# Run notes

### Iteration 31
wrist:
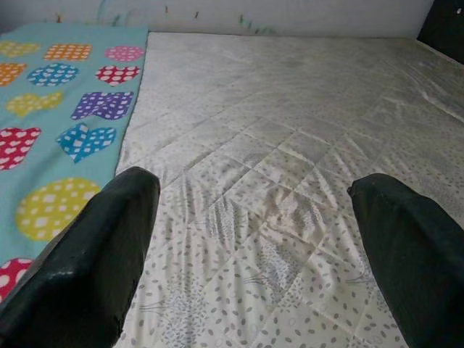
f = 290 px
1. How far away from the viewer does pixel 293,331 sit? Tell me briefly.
It's roughly 39 centimeters from the lens.
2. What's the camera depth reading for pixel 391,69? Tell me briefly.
Around 110 centimeters.
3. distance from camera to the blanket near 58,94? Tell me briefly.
Approximately 77 centimeters.

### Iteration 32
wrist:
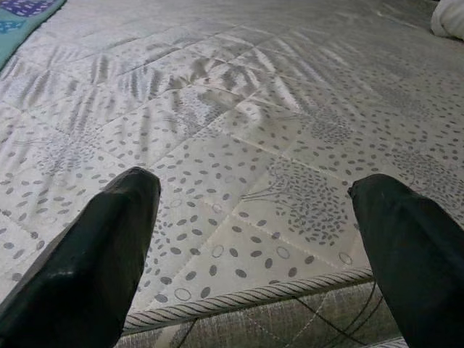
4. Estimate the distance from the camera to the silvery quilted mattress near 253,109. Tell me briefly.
40 centimeters from the camera.
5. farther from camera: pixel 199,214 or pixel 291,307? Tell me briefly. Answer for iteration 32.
Looks like pixel 199,214.
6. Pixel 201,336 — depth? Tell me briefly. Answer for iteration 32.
It's about 19 centimeters away.

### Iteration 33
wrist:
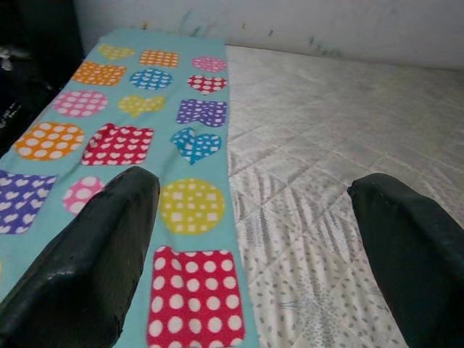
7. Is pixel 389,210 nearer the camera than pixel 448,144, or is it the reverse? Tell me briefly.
Pixel 389,210.
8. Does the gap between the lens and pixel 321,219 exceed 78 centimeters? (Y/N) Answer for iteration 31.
N
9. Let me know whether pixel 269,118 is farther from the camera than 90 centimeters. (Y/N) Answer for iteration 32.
N
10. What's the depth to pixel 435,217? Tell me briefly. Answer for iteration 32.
It's 7 centimeters away.
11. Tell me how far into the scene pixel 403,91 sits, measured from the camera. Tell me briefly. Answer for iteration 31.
Close to 98 centimeters.
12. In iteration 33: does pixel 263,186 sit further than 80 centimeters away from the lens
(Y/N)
N
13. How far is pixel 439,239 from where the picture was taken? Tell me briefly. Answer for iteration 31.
7 centimeters.
